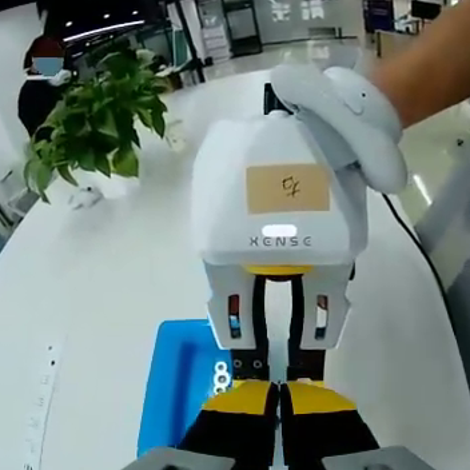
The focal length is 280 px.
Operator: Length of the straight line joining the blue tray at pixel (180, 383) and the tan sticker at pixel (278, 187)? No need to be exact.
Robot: 30 cm
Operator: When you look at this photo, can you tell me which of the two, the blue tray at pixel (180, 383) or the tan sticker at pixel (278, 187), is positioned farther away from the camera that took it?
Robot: the blue tray
